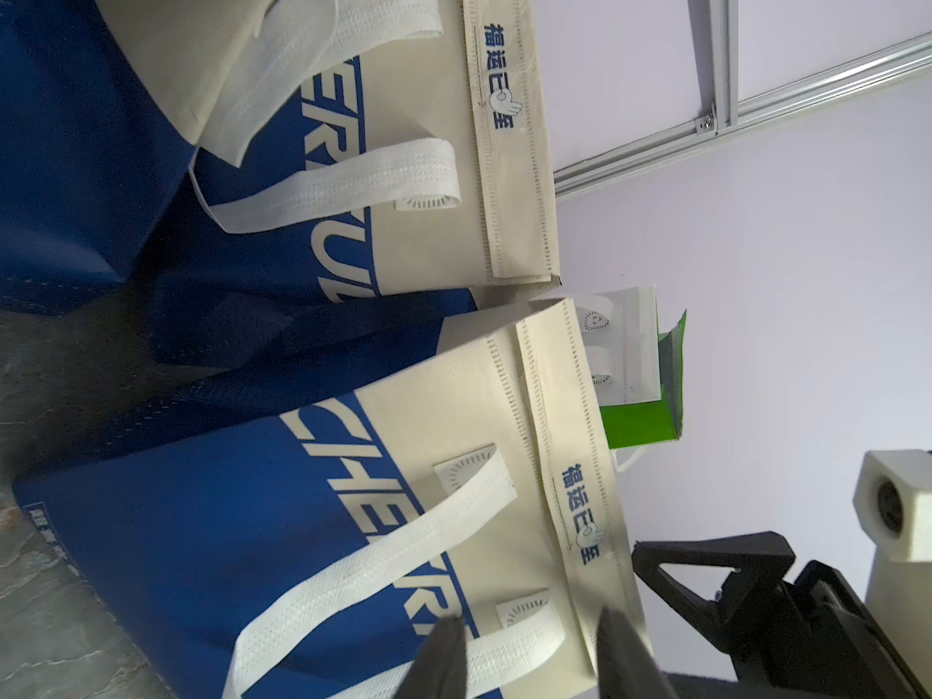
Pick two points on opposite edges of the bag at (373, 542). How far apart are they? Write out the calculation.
True size ≈ 23.1 cm
Edge pixels: (108, 607), (614, 485)
Size in pixels = √((614 − 108)² + (607 − 485)²) = 520 px
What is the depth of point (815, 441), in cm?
65.8
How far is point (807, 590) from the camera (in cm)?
20.3
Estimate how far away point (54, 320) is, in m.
0.240
